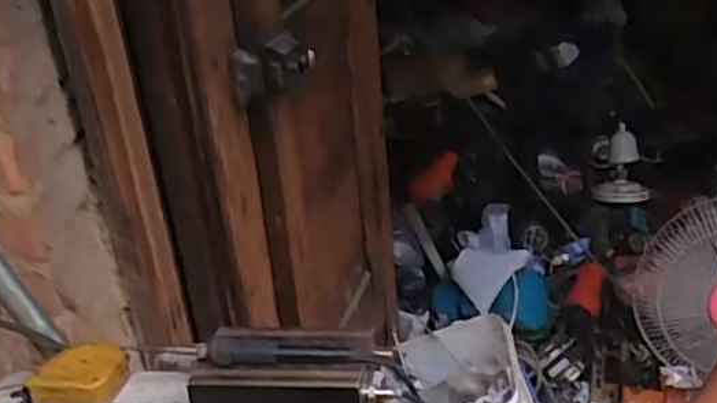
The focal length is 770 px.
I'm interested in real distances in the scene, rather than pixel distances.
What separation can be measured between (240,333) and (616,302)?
1490 millimetres

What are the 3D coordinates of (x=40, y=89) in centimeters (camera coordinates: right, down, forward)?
(-33.0, -11.4, 83.5)

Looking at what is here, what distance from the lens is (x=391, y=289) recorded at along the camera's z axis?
159.7 centimetres

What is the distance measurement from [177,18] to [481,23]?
1908mm

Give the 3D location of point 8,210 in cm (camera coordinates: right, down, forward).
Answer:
(-33.3, 1.0, 75.9)

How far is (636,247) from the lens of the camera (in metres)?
2.039

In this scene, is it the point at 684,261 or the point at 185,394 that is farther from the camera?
the point at 684,261

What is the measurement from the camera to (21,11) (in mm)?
804

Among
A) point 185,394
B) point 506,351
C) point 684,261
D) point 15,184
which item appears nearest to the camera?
point 185,394

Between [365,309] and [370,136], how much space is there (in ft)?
1.084

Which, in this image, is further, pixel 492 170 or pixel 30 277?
pixel 492 170

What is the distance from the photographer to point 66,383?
0.664 metres

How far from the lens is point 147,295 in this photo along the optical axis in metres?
0.987

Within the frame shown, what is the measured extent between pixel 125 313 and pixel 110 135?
0.753 ft

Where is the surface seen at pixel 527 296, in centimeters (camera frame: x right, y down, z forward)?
(40.9, 23.1, 183.9)

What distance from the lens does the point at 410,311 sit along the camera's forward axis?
1.830m

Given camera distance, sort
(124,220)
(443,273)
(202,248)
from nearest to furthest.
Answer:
(124,220) → (202,248) → (443,273)

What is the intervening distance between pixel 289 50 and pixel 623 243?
1.369 m

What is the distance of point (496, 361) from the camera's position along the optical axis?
49.32 inches

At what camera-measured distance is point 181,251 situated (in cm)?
104.3

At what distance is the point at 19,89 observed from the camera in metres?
0.788

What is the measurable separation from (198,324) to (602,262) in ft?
4.141

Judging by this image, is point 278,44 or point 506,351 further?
point 506,351
